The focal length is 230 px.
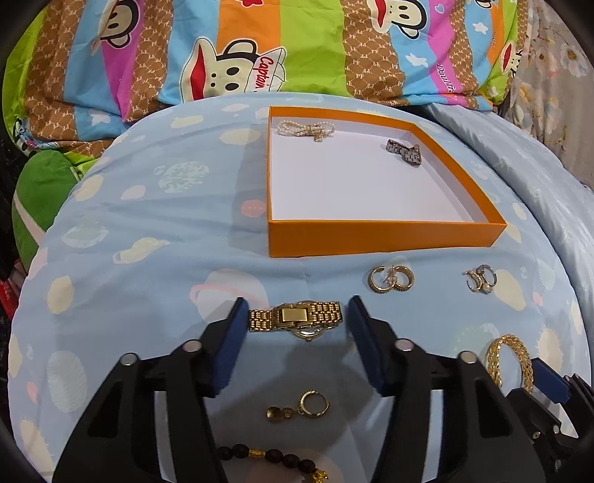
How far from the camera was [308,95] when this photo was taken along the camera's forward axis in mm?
368

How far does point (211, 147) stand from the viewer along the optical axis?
22.9 cm

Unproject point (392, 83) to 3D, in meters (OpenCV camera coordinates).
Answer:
(0.212, -0.349, 0.389)

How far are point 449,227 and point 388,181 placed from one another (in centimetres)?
9.1

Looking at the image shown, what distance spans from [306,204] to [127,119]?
48.1 cm

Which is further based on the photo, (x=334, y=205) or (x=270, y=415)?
(x=334, y=205)

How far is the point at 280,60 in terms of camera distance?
14.17 inches

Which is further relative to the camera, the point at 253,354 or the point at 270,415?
the point at 253,354

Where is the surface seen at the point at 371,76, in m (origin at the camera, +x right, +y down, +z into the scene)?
(0.161, -0.354, 0.382)

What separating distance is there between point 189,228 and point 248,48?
16.39 inches

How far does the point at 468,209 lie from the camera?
0.620 feet

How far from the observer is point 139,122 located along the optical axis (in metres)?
0.302

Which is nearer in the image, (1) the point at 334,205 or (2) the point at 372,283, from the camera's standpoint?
(2) the point at 372,283

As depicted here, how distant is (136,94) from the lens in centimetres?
32.8

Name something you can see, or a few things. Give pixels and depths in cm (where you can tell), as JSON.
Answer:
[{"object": "orange box", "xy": [386, 238], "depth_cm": 13.5}, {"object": "gold watch", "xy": [295, 318], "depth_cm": 11.1}, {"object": "gold pendant earring", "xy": [275, 414], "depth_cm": 8.6}, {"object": "pearl bracelet", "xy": [305, 129]}, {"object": "striped cartoon-monkey quilt", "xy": [259, 55], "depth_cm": 34.5}, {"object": "silver watch", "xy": [404, 152], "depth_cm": 24.1}]

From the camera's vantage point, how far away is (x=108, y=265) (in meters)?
0.126

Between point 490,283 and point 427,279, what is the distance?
0.070 meters

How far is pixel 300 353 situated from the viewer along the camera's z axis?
0.353ft
